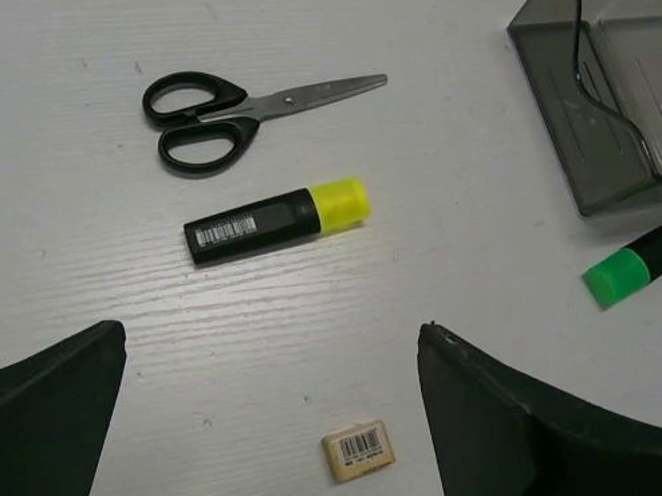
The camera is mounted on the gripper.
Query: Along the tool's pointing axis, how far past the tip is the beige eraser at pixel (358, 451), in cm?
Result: The beige eraser at pixel (358, 451) is 1.8 cm ahead.
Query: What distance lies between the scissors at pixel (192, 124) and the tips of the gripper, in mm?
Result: Close to 197 mm.
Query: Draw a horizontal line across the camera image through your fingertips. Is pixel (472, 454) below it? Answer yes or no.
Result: Yes.
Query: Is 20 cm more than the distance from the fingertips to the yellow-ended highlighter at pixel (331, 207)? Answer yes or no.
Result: yes
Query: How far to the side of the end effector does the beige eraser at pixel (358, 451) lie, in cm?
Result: Approximately 4.1 cm right.
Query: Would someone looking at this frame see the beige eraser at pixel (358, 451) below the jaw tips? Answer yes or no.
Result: Yes.
